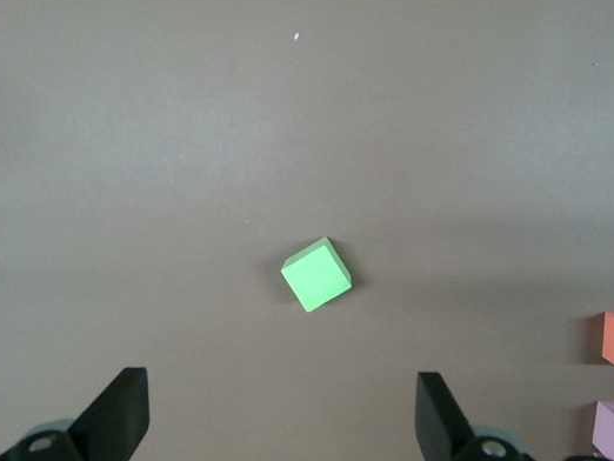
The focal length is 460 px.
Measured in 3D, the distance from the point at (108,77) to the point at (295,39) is 24.3 cm.
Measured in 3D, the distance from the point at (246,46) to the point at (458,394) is 52.1 cm.
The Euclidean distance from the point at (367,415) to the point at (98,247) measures 42.2 cm.
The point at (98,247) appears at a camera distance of 60.6 cm.
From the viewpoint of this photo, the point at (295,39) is 55.5 cm away.
